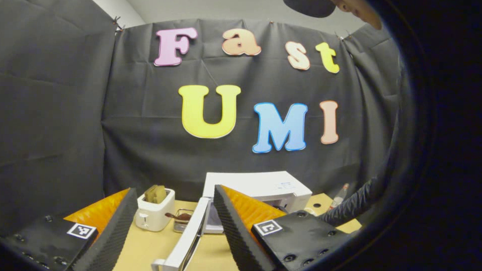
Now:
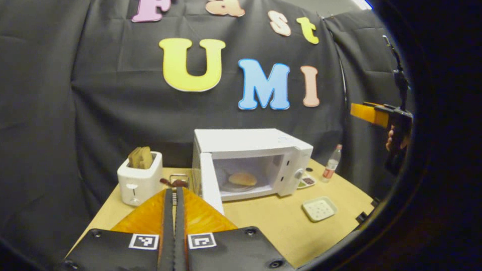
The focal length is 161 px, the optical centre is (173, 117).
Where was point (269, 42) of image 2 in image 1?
[286, 80]
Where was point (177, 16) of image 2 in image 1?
[195, 59]
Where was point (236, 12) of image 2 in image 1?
[252, 51]
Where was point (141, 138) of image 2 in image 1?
[161, 176]
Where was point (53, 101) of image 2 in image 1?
[84, 138]
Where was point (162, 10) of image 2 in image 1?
[181, 52]
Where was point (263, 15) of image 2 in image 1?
[281, 49]
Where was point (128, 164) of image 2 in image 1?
[143, 198]
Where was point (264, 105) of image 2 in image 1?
[279, 147]
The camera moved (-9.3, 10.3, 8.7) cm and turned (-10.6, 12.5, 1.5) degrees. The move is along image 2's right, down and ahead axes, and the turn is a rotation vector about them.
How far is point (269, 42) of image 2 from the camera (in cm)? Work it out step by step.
In image 1: (286, 80)
Lens distortion: too large to triangulate
Depth by eye ~ 78.2 cm
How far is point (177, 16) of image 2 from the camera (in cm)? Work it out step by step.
In image 1: (195, 59)
Lens distortion: too large to triangulate
Depth by eye ~ 78.7 cm
